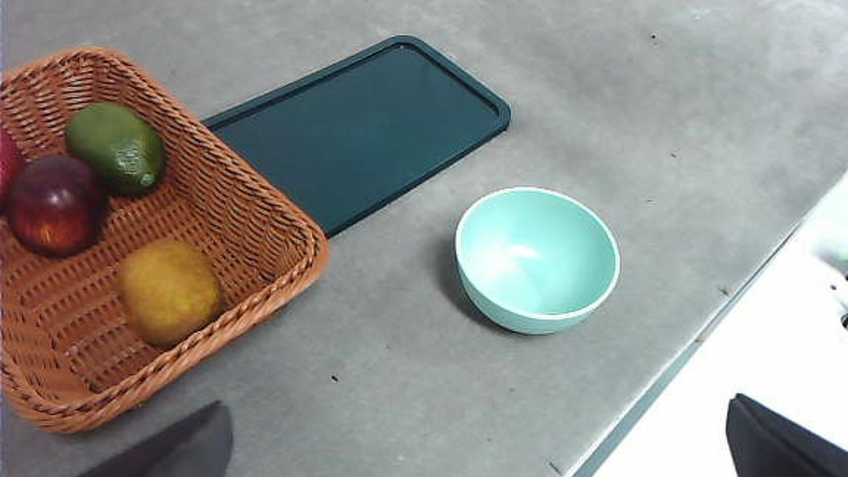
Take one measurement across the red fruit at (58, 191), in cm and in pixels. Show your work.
Real size ≈ 6.8 cm
Endpoints: (45, 253), (67, 154)
Apparent size = √((67 − 45)² + (253 − 154)²) = 101 px
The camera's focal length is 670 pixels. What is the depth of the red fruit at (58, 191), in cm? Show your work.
Distance from the camera = focal length × real size ÷ apparent size = 670 × 6.8 ÷ 101 = 45.1 cm
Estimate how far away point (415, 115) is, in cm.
62.7
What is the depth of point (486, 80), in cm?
68.1
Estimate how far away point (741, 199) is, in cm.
62.5
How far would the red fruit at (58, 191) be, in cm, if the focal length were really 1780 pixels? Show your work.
Distance from the camera = focal length × real size ÷ apparent size = 1780 × 6.8 ÷ 101 = 119.8 cm
